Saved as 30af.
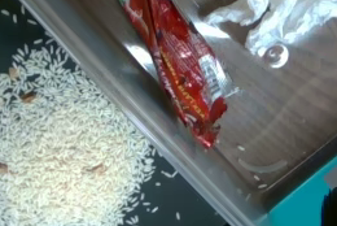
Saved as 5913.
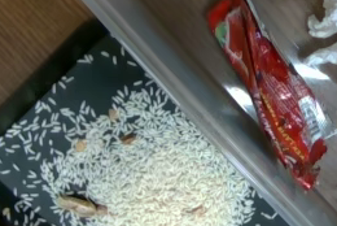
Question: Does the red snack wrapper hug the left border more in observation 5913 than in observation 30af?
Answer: No

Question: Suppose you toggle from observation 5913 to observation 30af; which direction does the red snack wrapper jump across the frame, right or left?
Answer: Left

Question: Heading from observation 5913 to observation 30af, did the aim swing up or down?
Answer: Down

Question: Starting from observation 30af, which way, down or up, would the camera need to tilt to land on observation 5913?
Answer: Up

